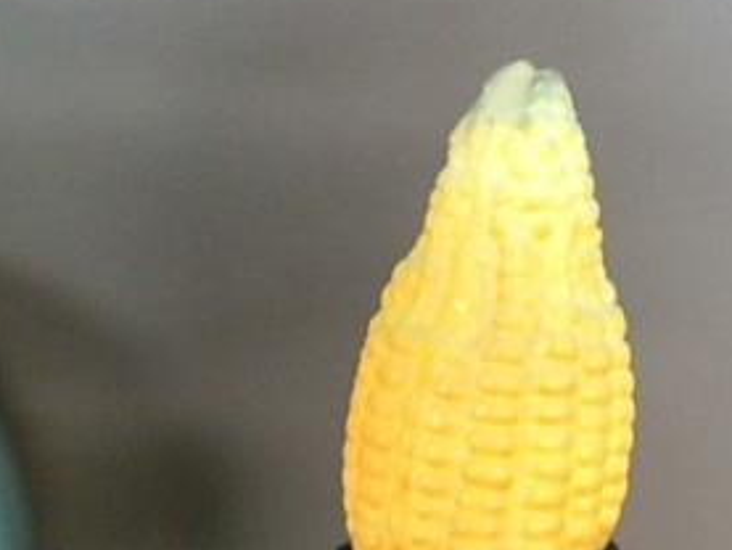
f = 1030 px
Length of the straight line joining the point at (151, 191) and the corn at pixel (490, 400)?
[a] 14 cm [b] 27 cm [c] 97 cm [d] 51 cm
[b]
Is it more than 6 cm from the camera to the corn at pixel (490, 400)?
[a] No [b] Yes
[b]
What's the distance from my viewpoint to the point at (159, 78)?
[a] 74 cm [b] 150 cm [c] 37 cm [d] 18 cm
[c]
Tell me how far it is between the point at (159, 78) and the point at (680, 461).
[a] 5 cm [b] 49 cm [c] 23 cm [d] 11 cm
[c]
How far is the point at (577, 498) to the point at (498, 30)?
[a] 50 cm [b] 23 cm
[b]
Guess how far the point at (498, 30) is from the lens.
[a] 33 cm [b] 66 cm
[a]
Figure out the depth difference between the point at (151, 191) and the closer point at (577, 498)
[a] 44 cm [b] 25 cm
[b]
